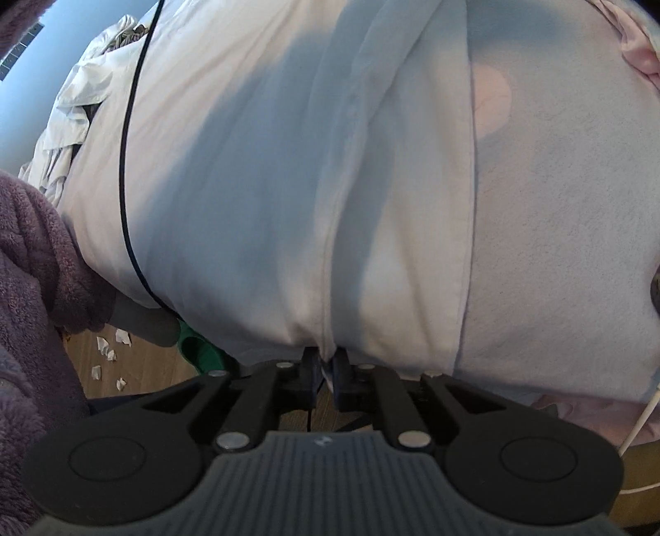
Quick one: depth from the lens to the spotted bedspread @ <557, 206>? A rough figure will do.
Approx. 9 cm

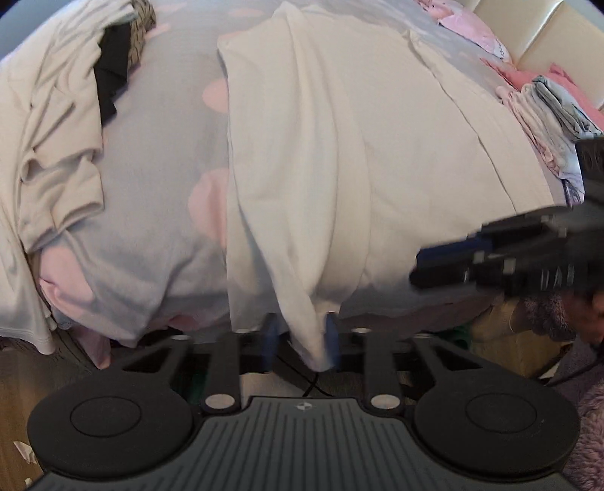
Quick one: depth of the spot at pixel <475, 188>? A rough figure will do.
Approx. 27 cm

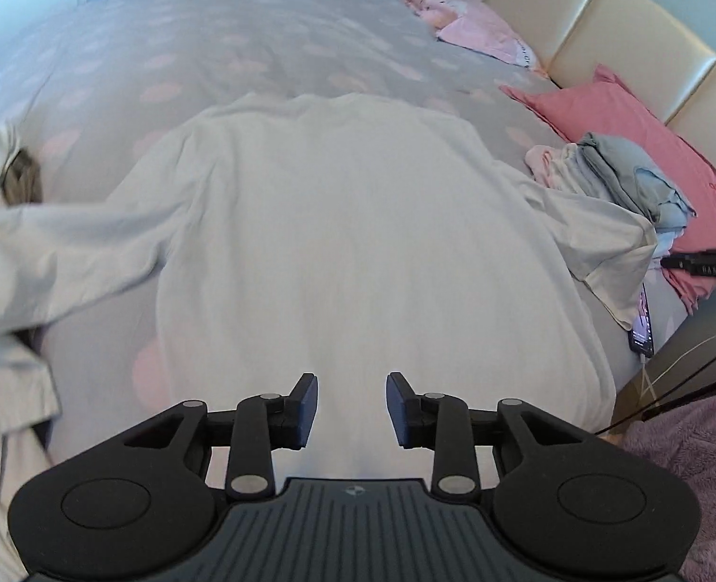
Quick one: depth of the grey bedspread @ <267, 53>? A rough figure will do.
Approx. 54 cm

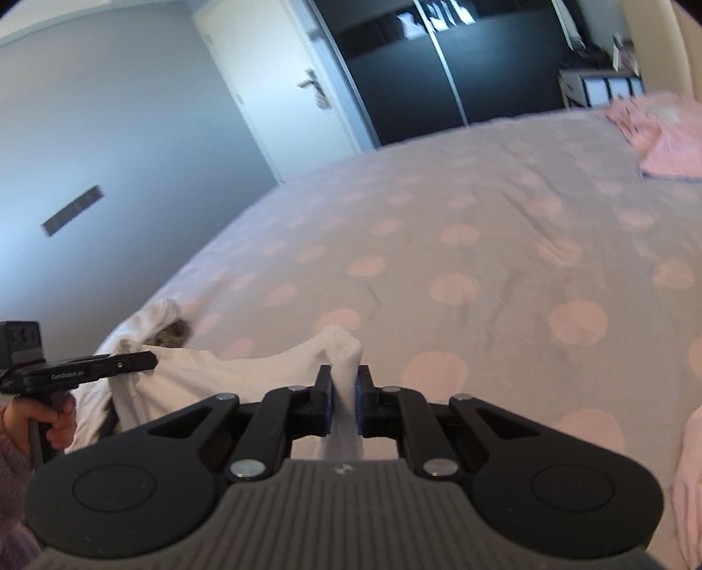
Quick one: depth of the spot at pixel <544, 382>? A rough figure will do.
Approx. 26 cm

